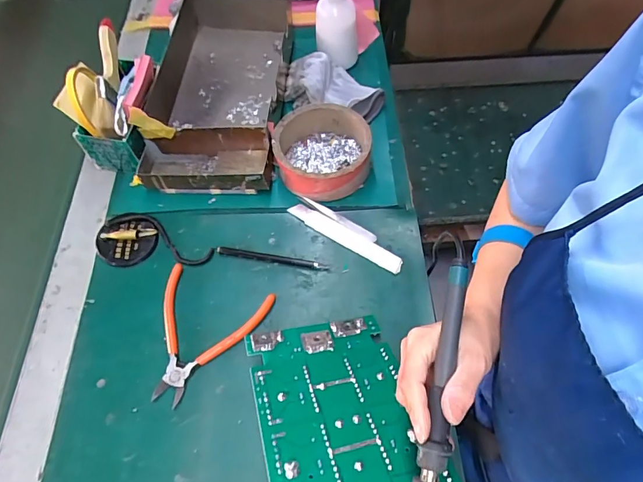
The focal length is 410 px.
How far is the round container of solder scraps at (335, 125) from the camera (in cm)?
53.0
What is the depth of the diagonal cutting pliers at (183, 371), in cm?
43.9
